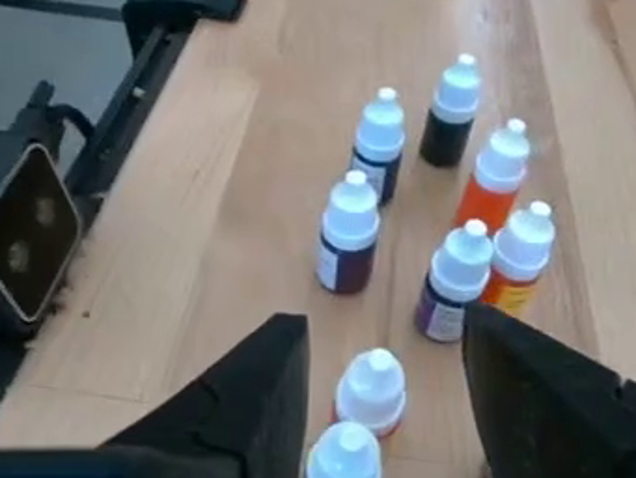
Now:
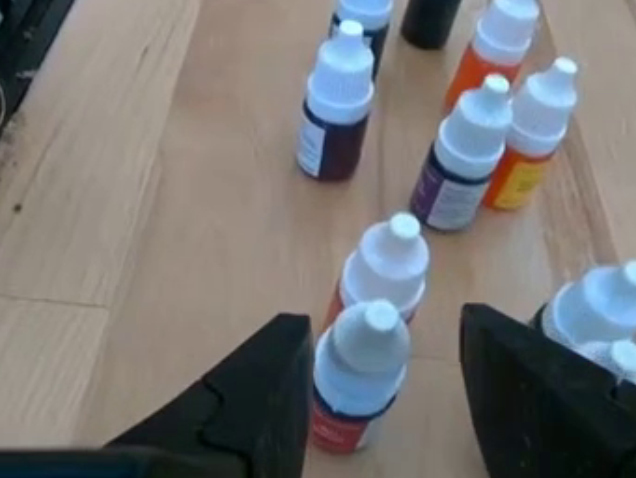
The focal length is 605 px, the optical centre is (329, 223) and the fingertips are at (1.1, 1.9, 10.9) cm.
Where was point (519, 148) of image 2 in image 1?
[506, 274]
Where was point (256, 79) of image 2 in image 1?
[288, 198]
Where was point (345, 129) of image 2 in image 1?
[356, 254]
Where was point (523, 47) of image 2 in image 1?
[518, 177]
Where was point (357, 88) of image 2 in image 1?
[364, 222]
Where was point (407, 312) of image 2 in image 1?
[387, 426]
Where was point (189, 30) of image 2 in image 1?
[234, 152]
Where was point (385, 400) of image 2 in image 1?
out of view
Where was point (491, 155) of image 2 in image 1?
[477, 284]
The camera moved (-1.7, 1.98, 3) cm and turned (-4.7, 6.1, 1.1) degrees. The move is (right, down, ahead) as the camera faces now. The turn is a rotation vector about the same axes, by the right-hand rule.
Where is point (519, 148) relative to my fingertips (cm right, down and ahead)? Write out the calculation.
Same point in image 1: (506, 274)
Lens distortion: small
Without the rotation = (506, 274) rotated by (4.7, -6.1, -1.1) degrees = (438, 221)
Disparity in x = 438 − 519 = -81 px
Pixels from centre = 438 − 329 = 109 px
Depth = (focal length × move right − pixels from centre × move ahead) / disparity = (605 × (-1.7) − 109 × 3) / (-81) = (-1028.5 − 327) / (-81) = -1355.5 / (-81) = 16.7 cm
Right of the camera = (x − centre x) × depth / focal length = (519 − 329) × 16.7 / 605 = 5.2 cm
Down from the camera = (y − centre y) × depth / focal length = (148 − 223) × 16.7 / 605 = -2.1 cm
Offset = (right, down, depth) − fingertips = (5.2, -2.1, 16.7) − (1.1, 1.9, 10.9) = (4.1, -4.0, 5.8) cm
Would the fingertips close on that exact spot? no
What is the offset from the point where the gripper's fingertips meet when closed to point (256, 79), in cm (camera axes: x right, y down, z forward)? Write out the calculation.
Same point in image 1: (288, 198)
Lens distortion: small
Without the rotation = (288, 198) rotated by (4.7, -6.1, -1.1) degrees = (221, 149)
Disparity in y = 149 − 79 = 70 px
Pixels from centre = 149 − 223 = -74 px
Depth = (focal length × move down − pixels from centre × move ahead) / disparity = (605 × 1.98 − (-74) × 3) / 70 = (1197.9 − (-222)) / 70 = 1419.9 / 70 = 20.3 cm
Right of the camera = (x − centre x) × depth / focal length = (256 − 329) × 20.3 / 605 = -2.4 cm
Down from the camera = (y − centre y) × depth / focal length = (79 − 223) × 20.3 / 605 = -4.8 cm
Offset = (right, down, depth) − fingertips = (-2.4, -4.8, 20.3) − (1.1, 1.9, 10.9) = (-3.5, -6.7, 9.4) cm
Would the fingertips close on that exact spot? no
